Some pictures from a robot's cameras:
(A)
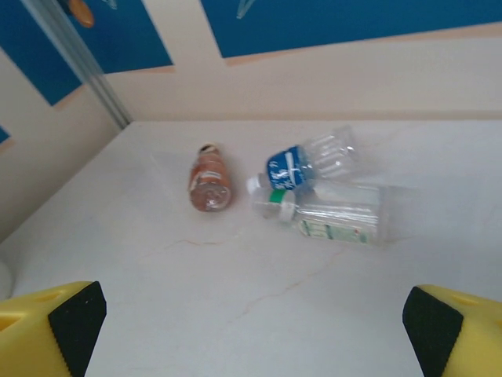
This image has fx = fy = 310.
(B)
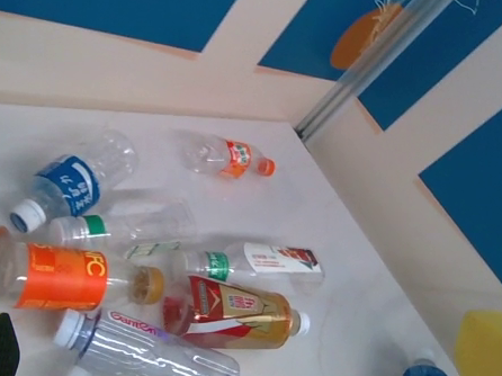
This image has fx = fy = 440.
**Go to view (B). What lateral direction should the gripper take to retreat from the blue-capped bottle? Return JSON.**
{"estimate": "right"}

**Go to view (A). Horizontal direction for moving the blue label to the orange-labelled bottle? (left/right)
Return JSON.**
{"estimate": "left"}

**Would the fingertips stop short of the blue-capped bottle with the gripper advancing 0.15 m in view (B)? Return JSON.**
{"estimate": true}

